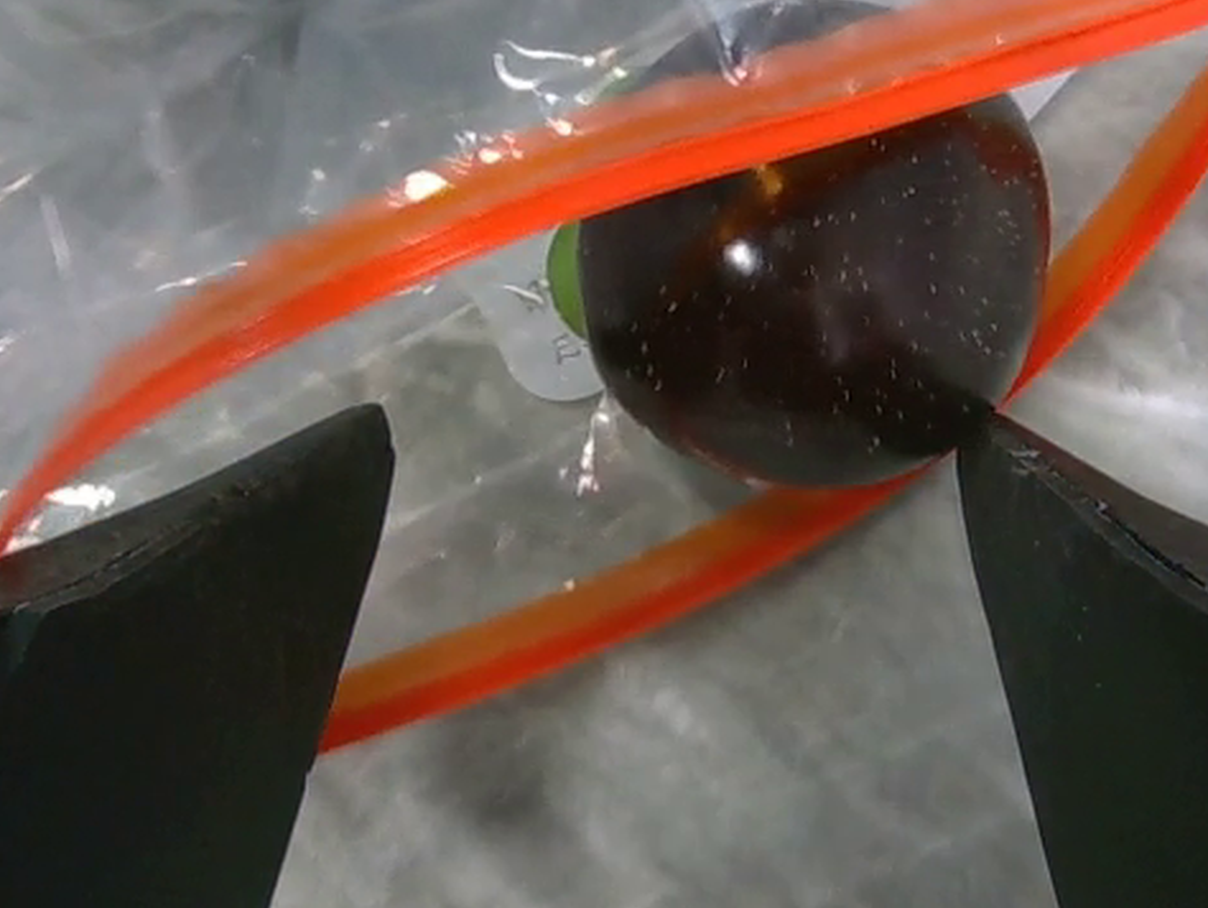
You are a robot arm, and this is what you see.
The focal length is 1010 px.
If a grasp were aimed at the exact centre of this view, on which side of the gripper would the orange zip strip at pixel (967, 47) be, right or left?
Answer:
Right
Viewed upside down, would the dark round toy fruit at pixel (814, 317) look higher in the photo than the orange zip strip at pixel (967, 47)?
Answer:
Yes
